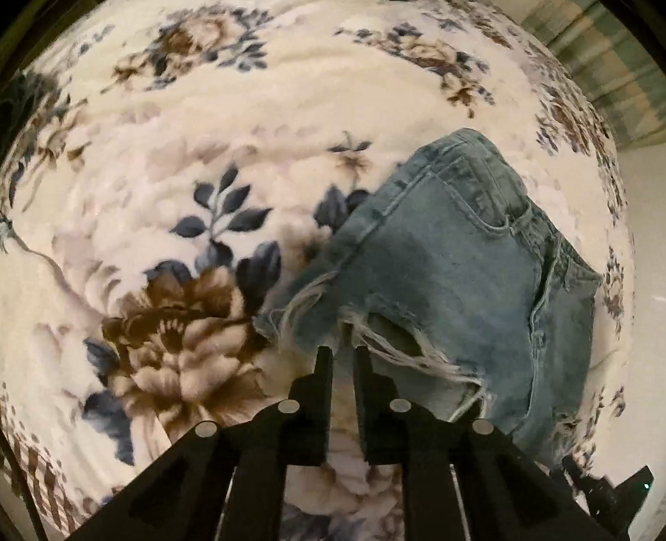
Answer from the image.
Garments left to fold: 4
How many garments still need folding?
4 garments
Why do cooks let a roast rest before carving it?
So it keeps more of its juices
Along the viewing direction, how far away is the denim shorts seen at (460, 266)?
0.166 m
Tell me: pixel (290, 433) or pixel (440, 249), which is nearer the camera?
pixel (290, 433)
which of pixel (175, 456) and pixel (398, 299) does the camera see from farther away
pixel (398, 299)
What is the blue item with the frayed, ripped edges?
A denim garment, likely shorts
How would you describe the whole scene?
A piece of ripped blue denim clothing lies on a cream-coloured fabric printed with brown flowers and dark blue leaves. A black gripper with two fingers reaches in from the bottom of the view. Some plaid fabric is visible in the upper right corner.
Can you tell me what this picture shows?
A black two-fingered gripper is held over a ripped blue denim garment lying on a cream floral fabric.
